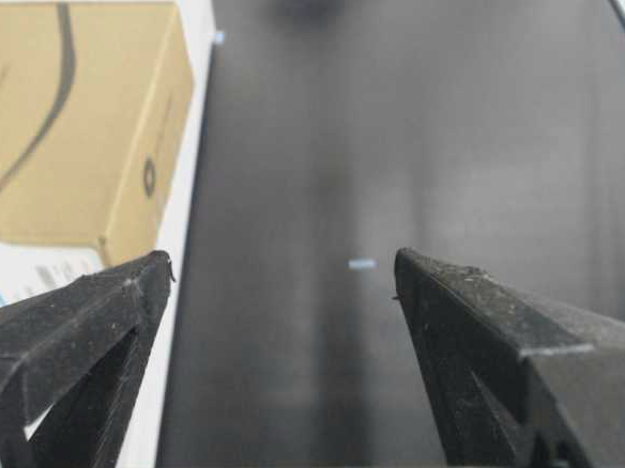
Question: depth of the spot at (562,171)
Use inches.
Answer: about 23.1 inches

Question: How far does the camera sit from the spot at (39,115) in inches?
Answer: about 16.8 inches

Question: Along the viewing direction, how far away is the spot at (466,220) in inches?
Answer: about 22.2 inches

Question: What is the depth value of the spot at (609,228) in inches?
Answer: about 21.7 inches

